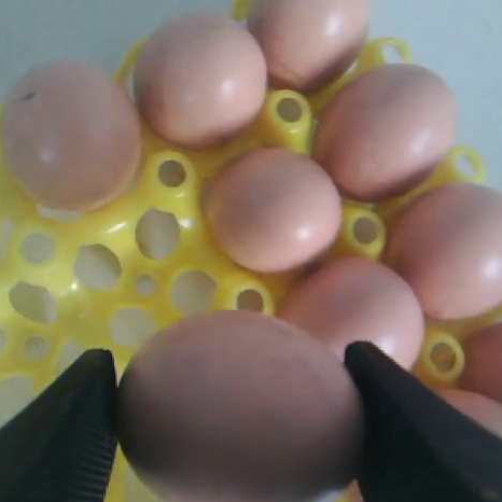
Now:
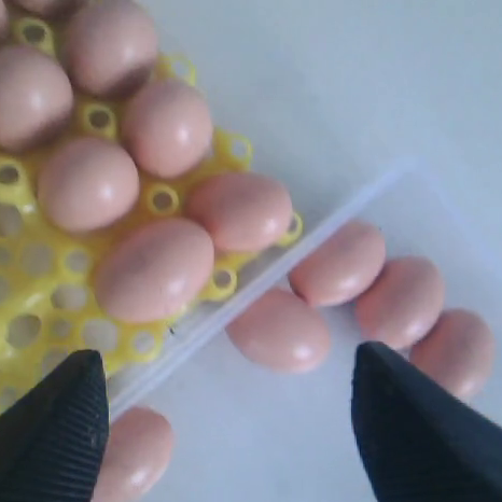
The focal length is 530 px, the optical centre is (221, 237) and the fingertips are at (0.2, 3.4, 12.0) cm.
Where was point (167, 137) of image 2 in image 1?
[470, 270]
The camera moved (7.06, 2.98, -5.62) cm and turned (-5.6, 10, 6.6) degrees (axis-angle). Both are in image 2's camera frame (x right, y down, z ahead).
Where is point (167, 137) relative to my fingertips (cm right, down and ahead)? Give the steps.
Same point in image 1: (470, 270)
Lens distortion: small
Corrected for the turn = (470, 270) rotated by (5.6, -10, -6.6) degrees = (364, 196)
Shift in x = 364 - 167 = 197 px
Pixels from centre = 364 - 221 = 143 px
Depth = (focal length * move right - pixels from centre * move ahead) / shift = (530 * 7.06 - 143 * (-5.62)) / 197 = (3741.8 - (-803.66)) / 197 = 4545.46 / 197 = 23.1 cm
Right of the camera = (x - centre x) * depth / focal length = (167 - 221) * 23.1 / 530 = -2.4 cm
Down from the camera = (y - centre y) * depth / focal length = (137 - 237) * 23.1 / 530 = -4.4 cm
Offset = (right, down, depth) - fingertips = (-2.4, -4.4, 23.1) - (0.2, 3.4, 12.0) = (-2.6, -7.8, 11.1) cm
If I closed now, would that point be between the fingertips? no
